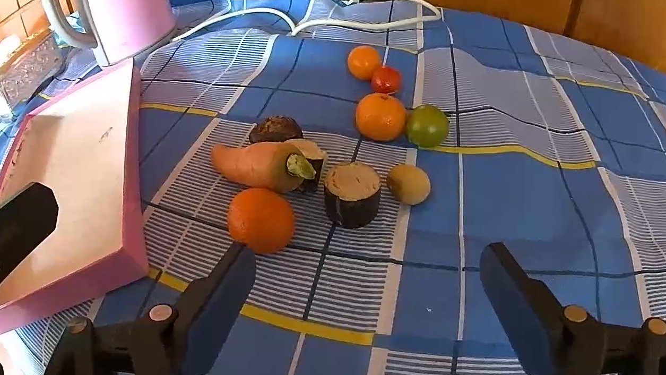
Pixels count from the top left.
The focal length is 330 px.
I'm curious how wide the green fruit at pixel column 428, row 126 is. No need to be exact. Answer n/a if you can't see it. It measures about 3 cm.
